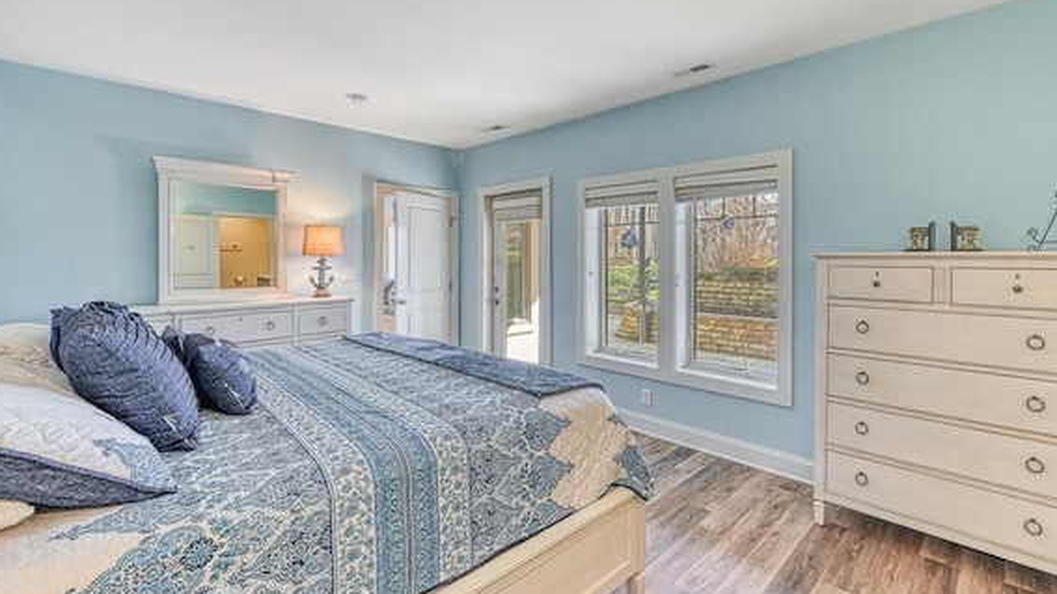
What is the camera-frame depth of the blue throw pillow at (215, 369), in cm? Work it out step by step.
Opposite edges: (203, 334), (240, 416)
Physical span across the view ≈ 29.3 cm
Span in the image = √((240 - 203)² + (416 - 334)²) = 90 px
Focal length ≈ 500 px
Depth = focal length × physical span / span in the image = 500 × 29.3 / 90 = 162.8 cm
